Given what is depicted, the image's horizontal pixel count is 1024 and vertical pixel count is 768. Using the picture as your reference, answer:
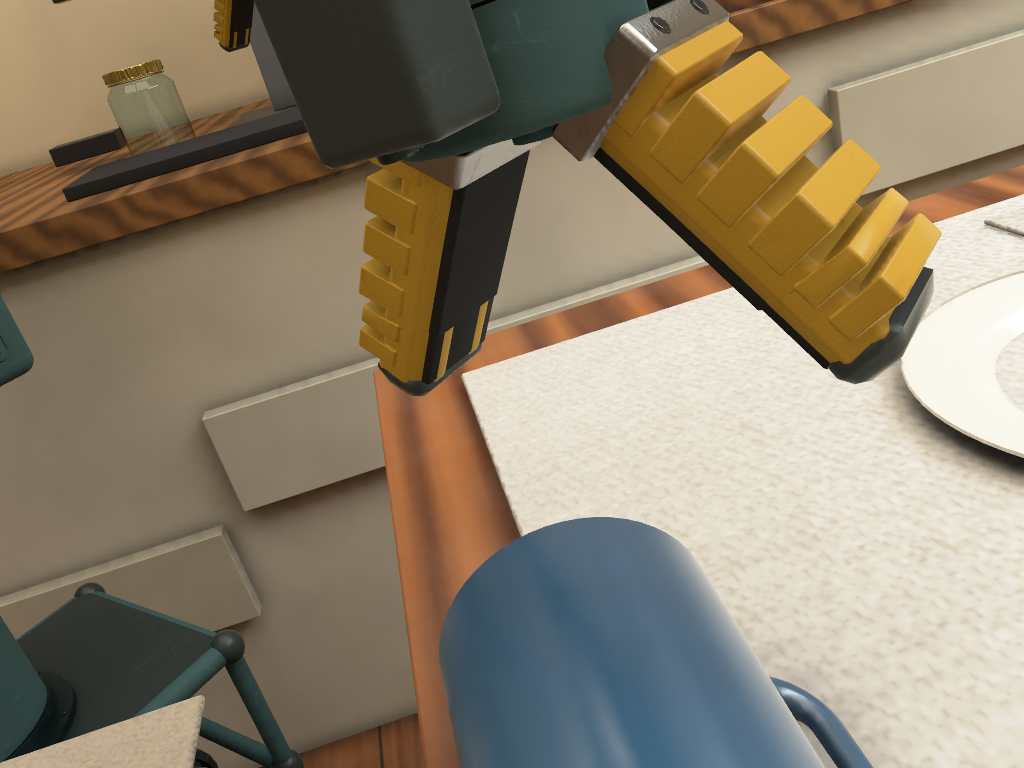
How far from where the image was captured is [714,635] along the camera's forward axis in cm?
22.6

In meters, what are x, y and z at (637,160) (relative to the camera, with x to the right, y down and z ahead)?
(0.025, -0.044, 0.175)

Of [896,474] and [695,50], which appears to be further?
[896,474]

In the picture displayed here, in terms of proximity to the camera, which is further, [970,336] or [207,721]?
[207,721]

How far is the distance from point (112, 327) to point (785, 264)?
3.578 ft

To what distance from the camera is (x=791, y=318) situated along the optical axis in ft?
0.57

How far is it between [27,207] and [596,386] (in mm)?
988

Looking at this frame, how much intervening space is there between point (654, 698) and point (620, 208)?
102.8 cm

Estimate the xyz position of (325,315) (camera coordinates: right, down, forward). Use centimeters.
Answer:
(-24.2, -8.9, 115.5)

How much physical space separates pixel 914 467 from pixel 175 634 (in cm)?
78.3

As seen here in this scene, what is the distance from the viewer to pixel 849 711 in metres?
0.28

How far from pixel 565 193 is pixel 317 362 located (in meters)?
0.39

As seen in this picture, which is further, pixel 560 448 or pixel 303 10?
pixel 560 448

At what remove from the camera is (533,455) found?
470 millimetres

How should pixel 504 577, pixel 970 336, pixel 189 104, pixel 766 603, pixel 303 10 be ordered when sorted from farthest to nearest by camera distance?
pixel 189 104 > pixel 970 336 > pixel 766 603 > pixel 504 577 > pixel 303 10

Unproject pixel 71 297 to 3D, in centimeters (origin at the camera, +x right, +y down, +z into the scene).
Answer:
(-53.8, -10.6, 108.6)

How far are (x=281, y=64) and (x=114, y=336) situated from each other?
3.463 ft

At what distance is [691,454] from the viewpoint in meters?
0.43

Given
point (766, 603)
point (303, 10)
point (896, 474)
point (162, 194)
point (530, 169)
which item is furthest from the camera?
point (530, 169)

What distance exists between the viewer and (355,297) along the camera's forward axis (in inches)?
45.40

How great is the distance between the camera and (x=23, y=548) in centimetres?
119.7

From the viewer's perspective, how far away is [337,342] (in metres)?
1.17

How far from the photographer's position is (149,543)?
1229mm
